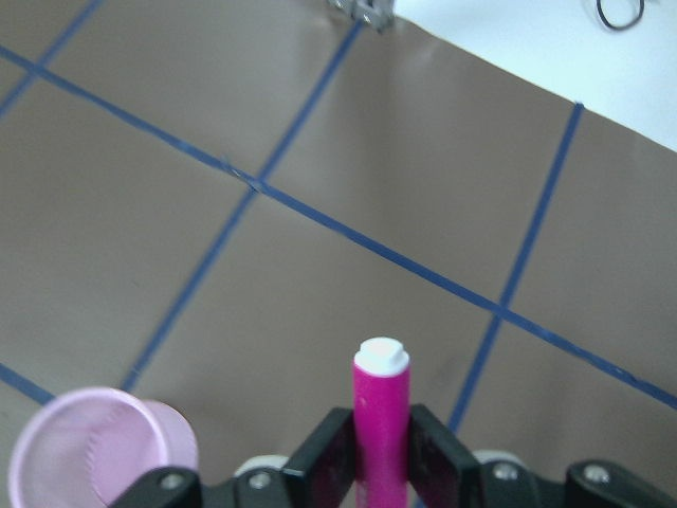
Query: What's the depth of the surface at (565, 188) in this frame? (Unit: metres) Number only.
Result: 0.468
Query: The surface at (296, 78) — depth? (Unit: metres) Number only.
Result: 0.487
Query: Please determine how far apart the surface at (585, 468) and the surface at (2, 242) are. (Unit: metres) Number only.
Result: 0.467
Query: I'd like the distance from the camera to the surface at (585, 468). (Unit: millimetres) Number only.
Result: 106
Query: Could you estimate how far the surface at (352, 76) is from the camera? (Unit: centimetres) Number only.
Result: 49.2
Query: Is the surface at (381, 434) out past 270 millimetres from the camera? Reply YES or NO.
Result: NO.
